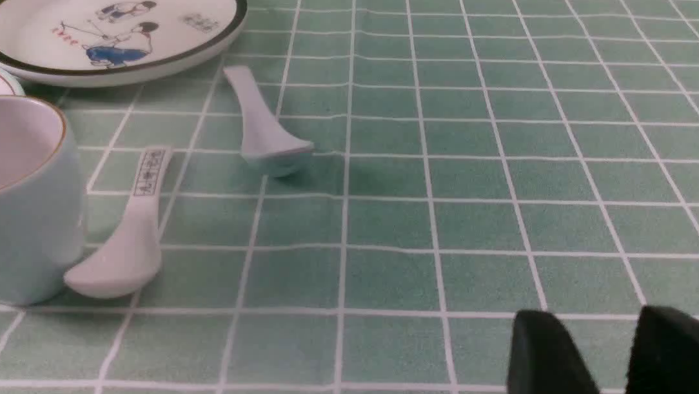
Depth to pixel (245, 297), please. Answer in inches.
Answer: 11.0 in
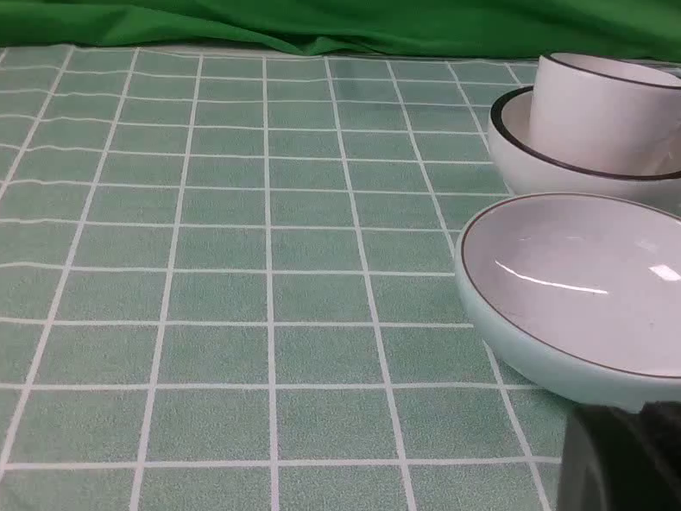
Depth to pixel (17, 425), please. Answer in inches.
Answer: 11.3 in
